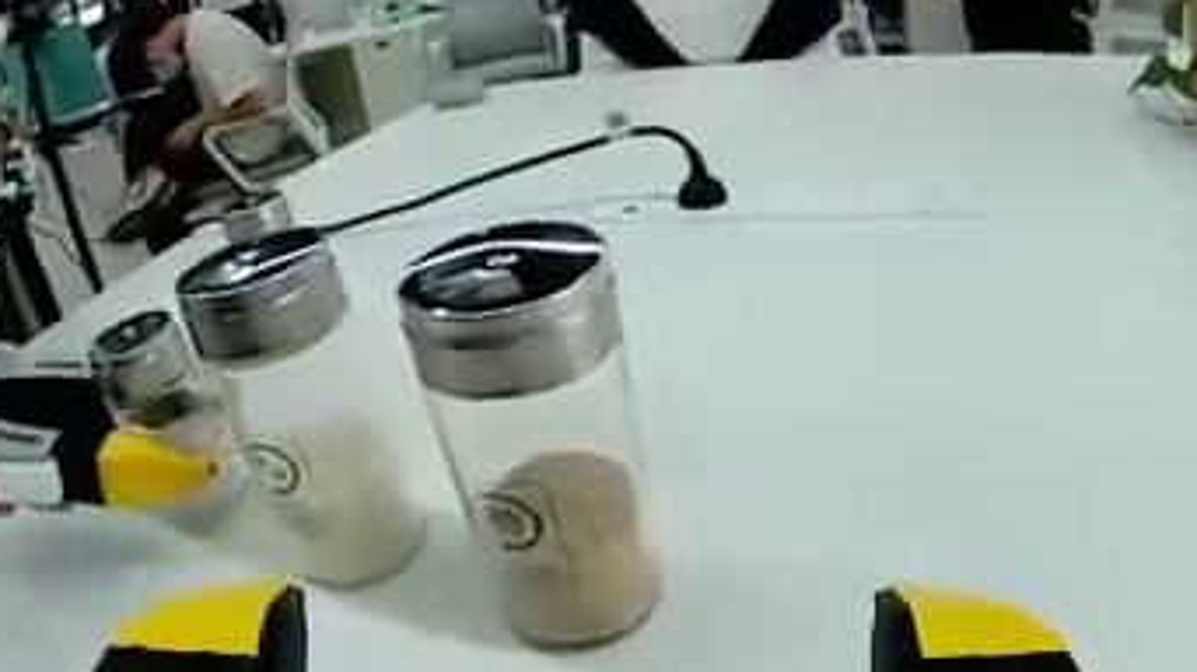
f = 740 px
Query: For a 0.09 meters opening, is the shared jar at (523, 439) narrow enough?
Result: yep
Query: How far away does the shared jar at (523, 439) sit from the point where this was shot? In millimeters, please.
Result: 171
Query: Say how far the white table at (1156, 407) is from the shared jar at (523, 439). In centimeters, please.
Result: 26.5
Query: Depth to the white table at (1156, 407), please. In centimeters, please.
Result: 24.0
